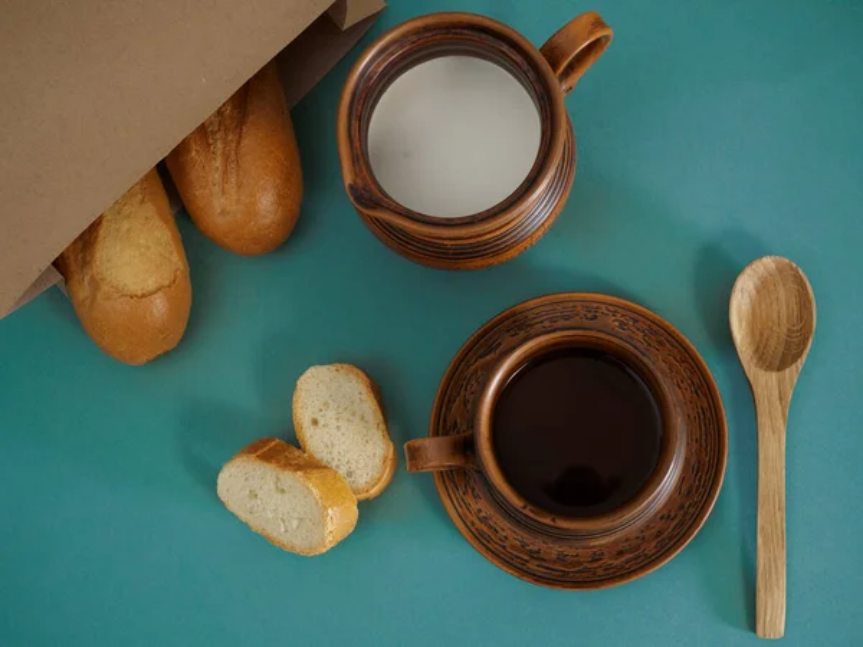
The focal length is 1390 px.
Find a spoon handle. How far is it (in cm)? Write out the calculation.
Location: (770, 518)
Endpoints: (770, 397), (770, 636)
Apparent span = 636 - 397 = 239 px
Physical span ≈ 12.7 cm
Distance = focal length * physical span / apparent span = 1390 * 12.7 / 239 = 73.9 cm
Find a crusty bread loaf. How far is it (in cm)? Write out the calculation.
Location: (131, 276)
Endpoints: (128, 363), (144, 176)
Apparent span = sqrt((144 - 128)^2 + (363 - 176)^2) = 188 px
Physical span ≈ 10.2 cm
Distance = focal length * physical span / apparent span = 1390 * 10.2 / 188 = 75.4 cm
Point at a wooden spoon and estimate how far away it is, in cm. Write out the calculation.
Location: (771, 383)
Endpoints: (771, 636), (774, 256)
Apparent span = sqrt((774 - 771)^2 + (636 - 256)^2) = 380 px
Physical span ≈ 20.2 cm
Distance = focal length * physical span / apparent span = 1390 * 20.2 / 380 = 73.9 cm
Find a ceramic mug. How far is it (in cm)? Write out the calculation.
Location: (491, 467)
Endpoints: (404, 447), (683, 436)
Apparent span = sqrt((683 - 404)^2 + (447 - 436)^2) = 279 px
Physical span ≈ 12.8 cm
Distance = focal length * physical span / apparent span = 1390 * 12.8 / 279 = 63.8 cm
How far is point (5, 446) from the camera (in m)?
0.816
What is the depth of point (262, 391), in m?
0.795
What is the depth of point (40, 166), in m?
0.668
